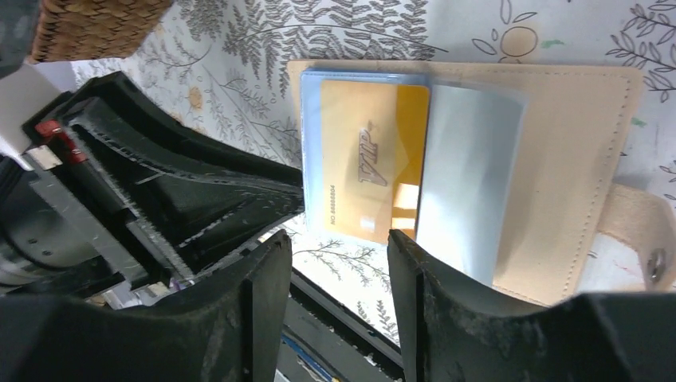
Is the yellow-gold card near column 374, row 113 to the gripper's left or to its right? The yellow-gold card? right.
Side of the tan card holder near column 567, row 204 with respect to the end effector: left or right? Confirmed: right.
Forward distance along the gripper's axis, fingertips to the yellow-gold card? No need to be exact. 5 centimetres more.
